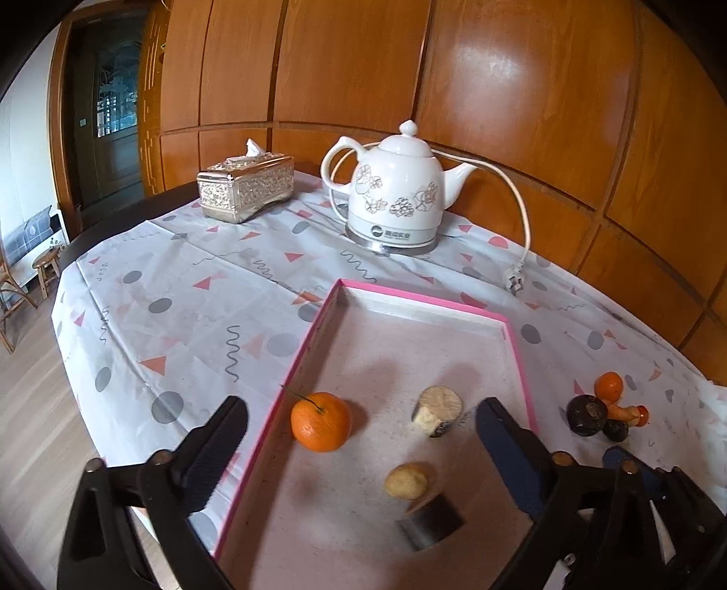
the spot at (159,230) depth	40 cm
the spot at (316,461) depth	17 cm
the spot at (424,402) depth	19 cm
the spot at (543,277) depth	42 cm
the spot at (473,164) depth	42 cm
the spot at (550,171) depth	35 cm
